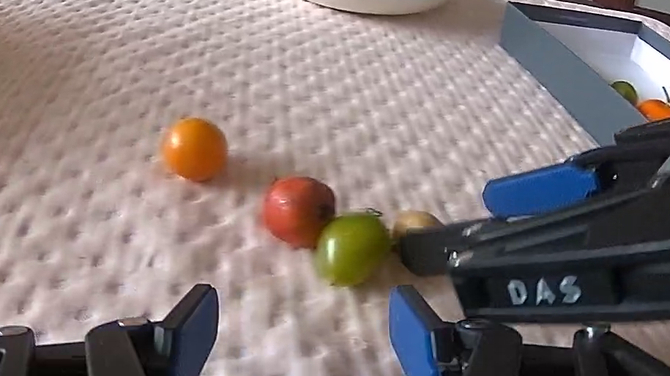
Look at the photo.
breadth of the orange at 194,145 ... 3.2 cm.
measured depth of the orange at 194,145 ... 25.4 cm.
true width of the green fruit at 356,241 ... 2.9 cm.
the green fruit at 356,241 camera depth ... 21.1 cm.
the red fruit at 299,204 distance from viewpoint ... 22.3 cm.
